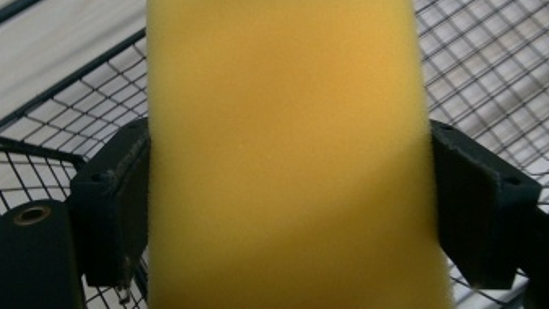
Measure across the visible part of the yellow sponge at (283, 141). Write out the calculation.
True size ≈ 6.4 cm
Edge pixels: (151, 143), (429, 140)
Size in the image = √((429 − 151)² + (143 − 140)²) = 278 px
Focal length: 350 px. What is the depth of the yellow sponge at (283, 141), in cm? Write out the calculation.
Depth = focal length × true size ÷ size in the image = 350 × 6.4 ÷ 278 = 8.1 cm
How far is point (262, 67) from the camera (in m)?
0.08
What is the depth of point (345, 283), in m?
0.08
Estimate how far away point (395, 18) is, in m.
0.08
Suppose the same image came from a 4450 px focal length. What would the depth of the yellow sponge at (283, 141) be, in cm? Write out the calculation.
Depth = focal length × true size ÷ size in the image = 4450 × 6.4 ÷ 278 = 102.4 cm
